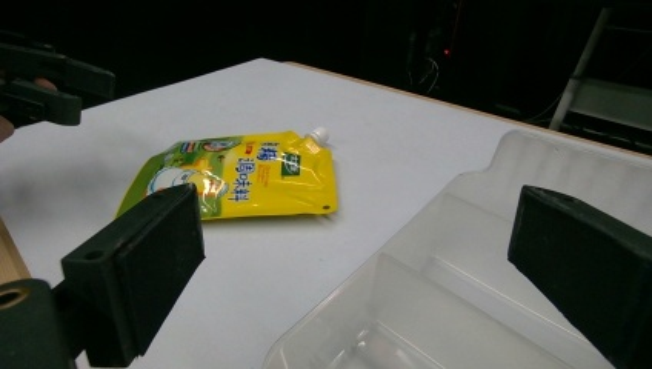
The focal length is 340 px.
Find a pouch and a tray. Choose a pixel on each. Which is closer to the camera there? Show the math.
Pouch: pixel (231, 177), depth ~ 32.9 cm
Tray: pixel (538, 152), depth ~ 22.7 cm
Comparison: 22.7 < 32.9
Closer to the camera: tray
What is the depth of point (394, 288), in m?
0.186
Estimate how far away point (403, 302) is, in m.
0.187
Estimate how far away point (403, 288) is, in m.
0.181
